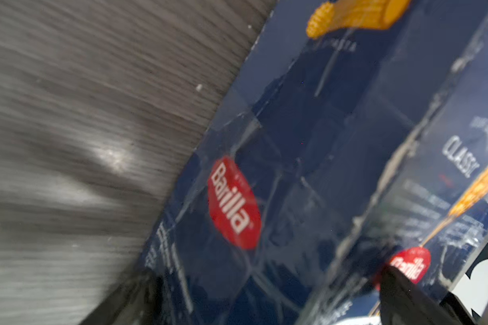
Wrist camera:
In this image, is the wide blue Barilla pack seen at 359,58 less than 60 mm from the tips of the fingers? No
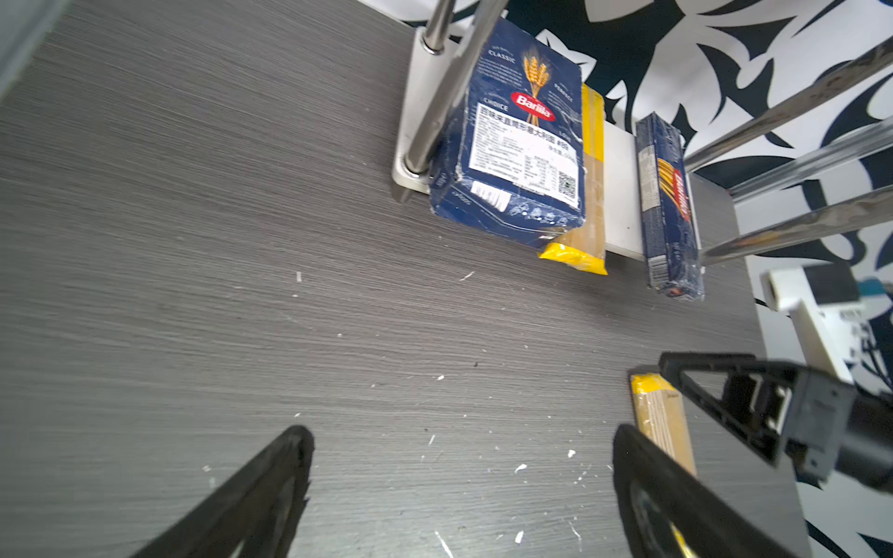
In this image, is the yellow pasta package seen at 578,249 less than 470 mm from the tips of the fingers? Yes
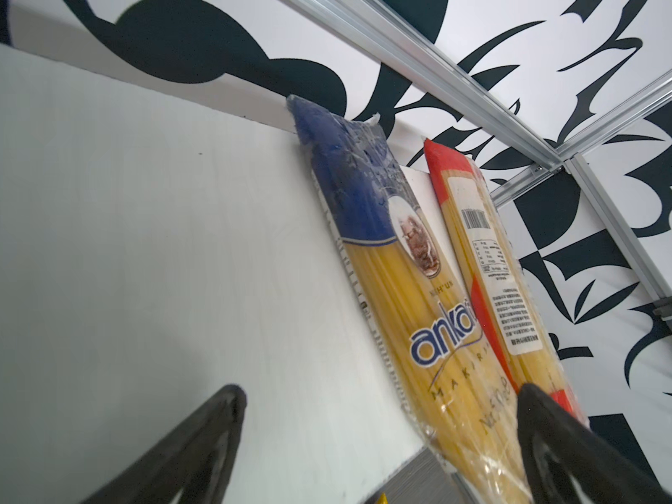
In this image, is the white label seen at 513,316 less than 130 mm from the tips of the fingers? No
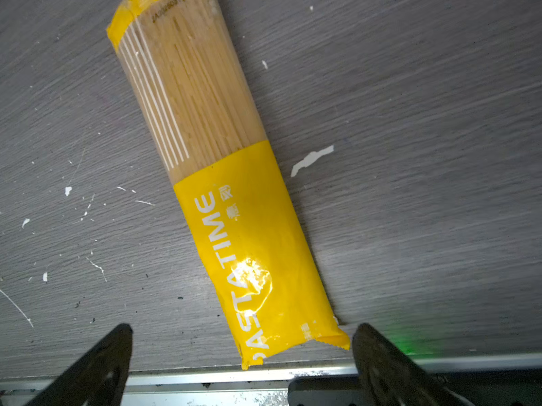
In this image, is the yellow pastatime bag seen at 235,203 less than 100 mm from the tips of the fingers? Yes
